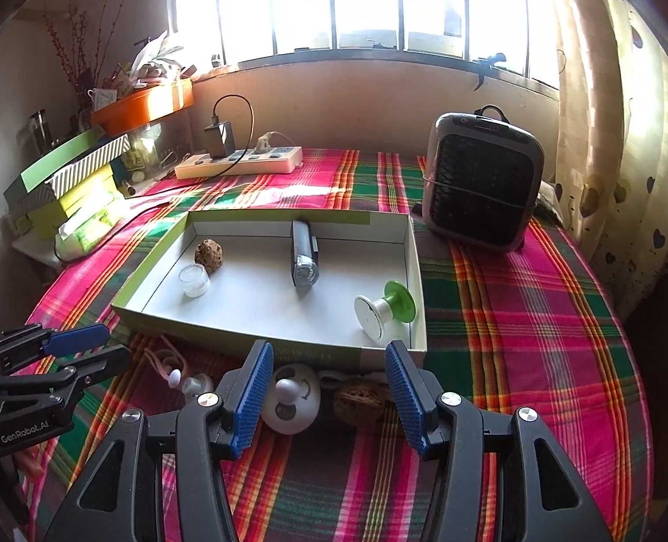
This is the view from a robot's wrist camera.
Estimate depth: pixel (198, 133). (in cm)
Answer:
Somewhere near 59 centimeters.
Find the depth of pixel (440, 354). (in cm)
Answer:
Maybe 18 centimeters.
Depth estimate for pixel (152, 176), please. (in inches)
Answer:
Roughly 20 inches from the viewpoint.
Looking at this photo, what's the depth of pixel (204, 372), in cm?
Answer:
It's roughly 17 centimeters from the lens.
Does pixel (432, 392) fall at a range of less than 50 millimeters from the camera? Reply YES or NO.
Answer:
NO
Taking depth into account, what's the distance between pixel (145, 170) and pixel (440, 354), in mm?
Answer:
The distance is about 679 millimeters.
